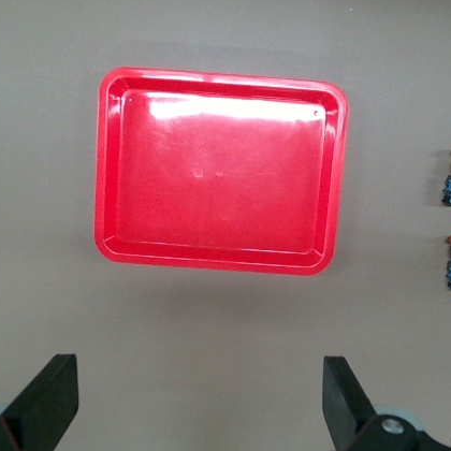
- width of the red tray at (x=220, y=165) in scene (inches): 13.0
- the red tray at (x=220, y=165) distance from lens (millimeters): 590
